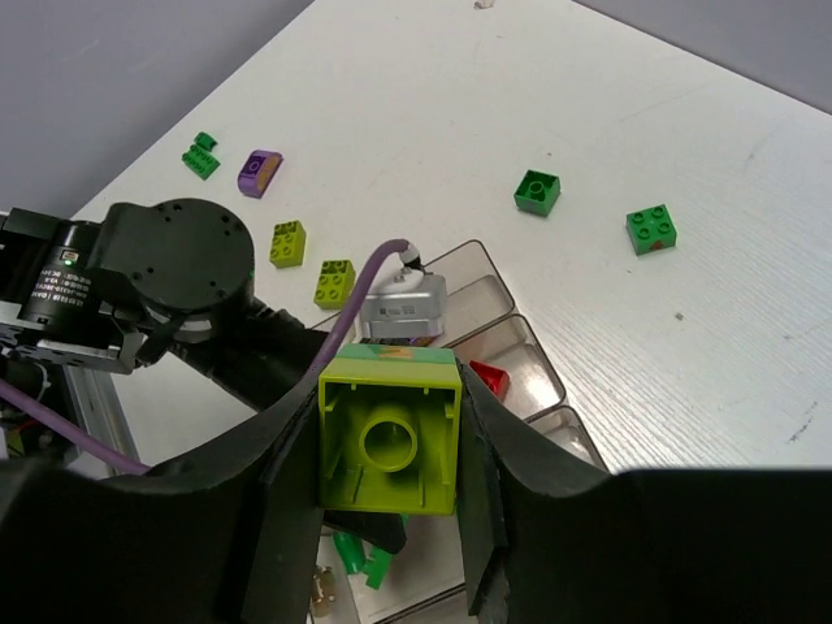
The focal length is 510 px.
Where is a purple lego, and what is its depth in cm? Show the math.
Pixel: (261, 165)
Edge pixels: (244, 194), (270, 151)
Size in the image = √((270 − 244)² + (194 − 151)²) = 50 px
True size ≈ 6.3 cm
Depth = focal length × true size / size in the image = 510 × 6.3 / 50 = 64.3 cm
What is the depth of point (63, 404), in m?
0.602
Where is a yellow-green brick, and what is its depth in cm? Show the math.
Pixel: (290, 234)
Edge pixels: (287, 222), (287, 267)
Size in the image = 267 − 222 = 45 px
True size ≈ 5.1 cm
Depth = focal length × true size / size in the image = 510 × 5.1 / 45 = 57.8 cm
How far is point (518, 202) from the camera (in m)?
0.484
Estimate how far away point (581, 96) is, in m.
0.522
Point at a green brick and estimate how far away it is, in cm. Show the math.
Pixel: (651, 228)
Edge pixels: (646, 210), (657, 250)
Size in the image = √((657 − 646)² + (250 − 210)²) = 41 px
True size ≈ 3.5 cm
Depth = focal length × true size / size in the image = 510 × 3.5 / 41 = 43.5 cm
